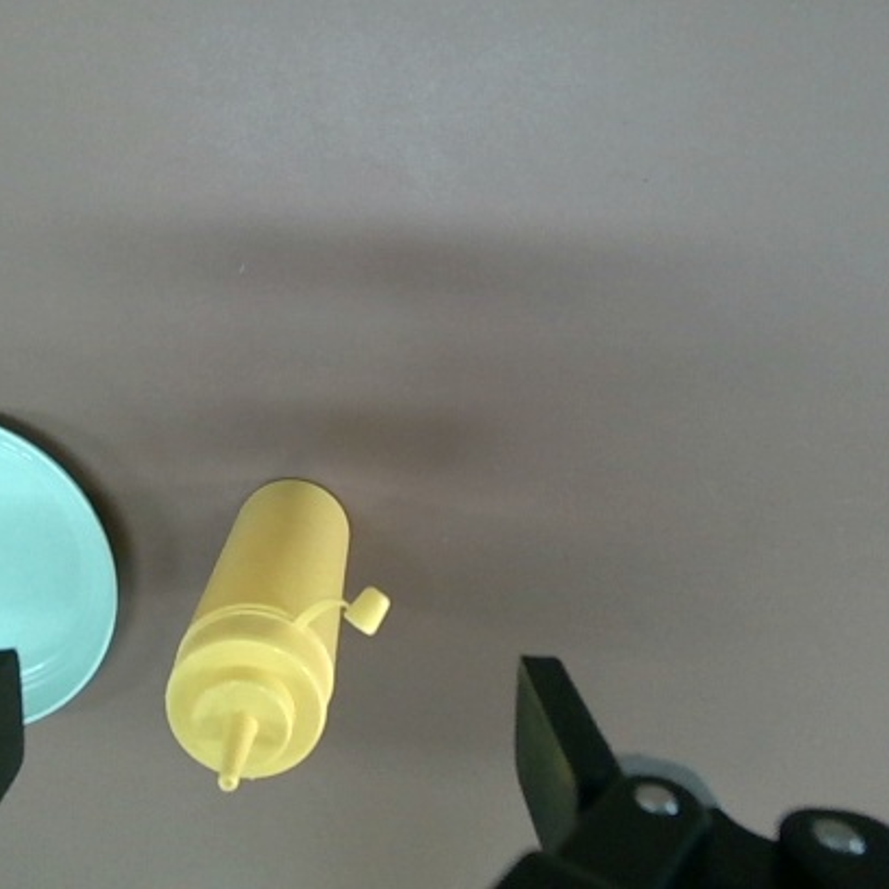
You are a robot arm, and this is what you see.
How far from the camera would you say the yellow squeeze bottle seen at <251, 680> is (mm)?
308 mm
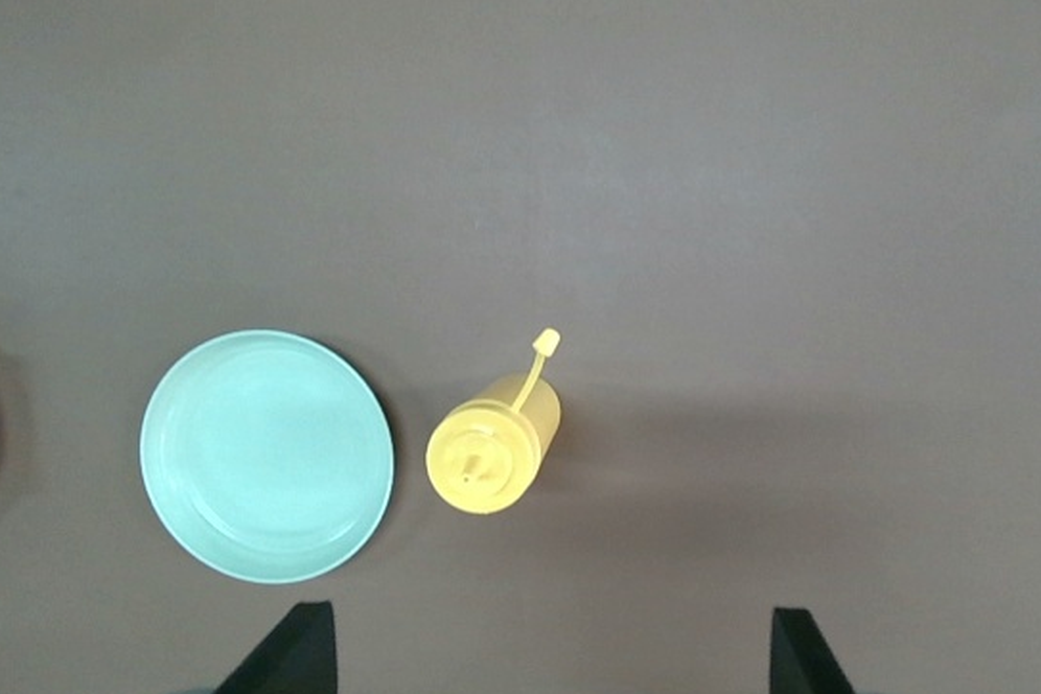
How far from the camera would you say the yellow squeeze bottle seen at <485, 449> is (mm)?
412 mm
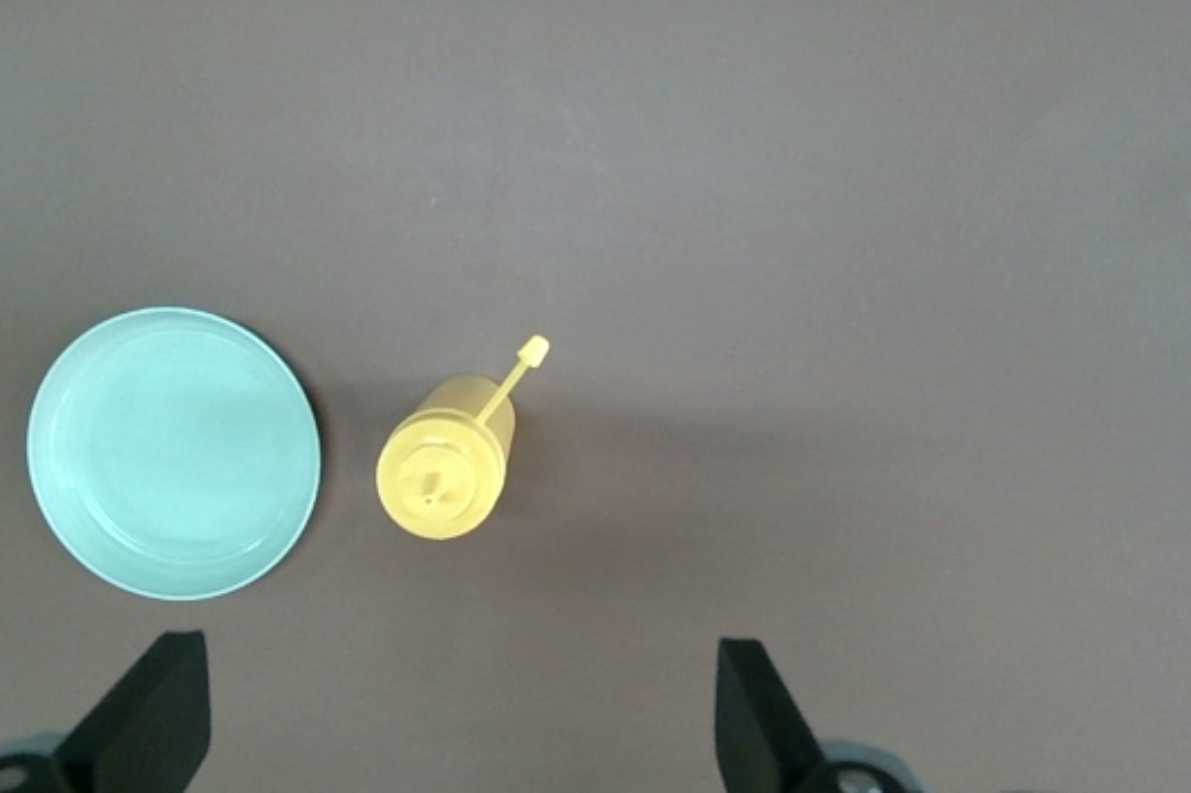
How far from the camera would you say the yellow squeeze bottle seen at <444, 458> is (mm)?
419 mm
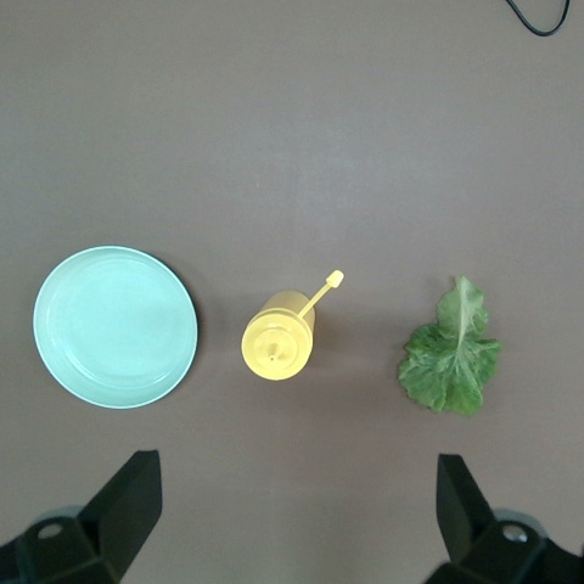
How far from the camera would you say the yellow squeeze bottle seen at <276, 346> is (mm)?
411 mm
